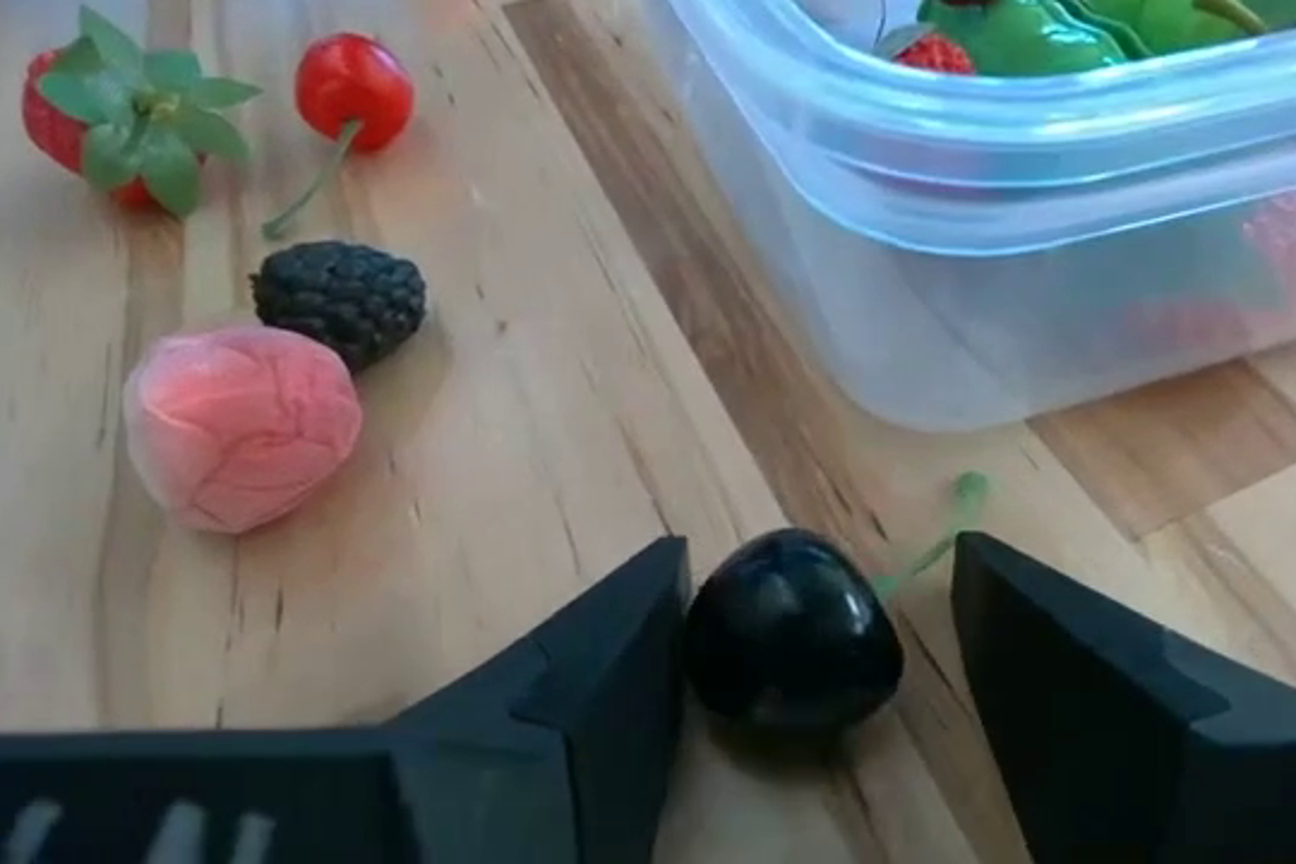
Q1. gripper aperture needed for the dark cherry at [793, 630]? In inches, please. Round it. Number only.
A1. 1

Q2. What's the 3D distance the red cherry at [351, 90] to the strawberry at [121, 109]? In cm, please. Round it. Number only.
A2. 4

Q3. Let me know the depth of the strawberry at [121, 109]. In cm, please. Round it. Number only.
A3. 16

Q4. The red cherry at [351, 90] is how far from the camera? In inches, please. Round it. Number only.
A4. 7

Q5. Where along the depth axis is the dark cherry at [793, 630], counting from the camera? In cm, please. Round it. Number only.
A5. 9

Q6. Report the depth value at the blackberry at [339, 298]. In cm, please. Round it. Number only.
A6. 13

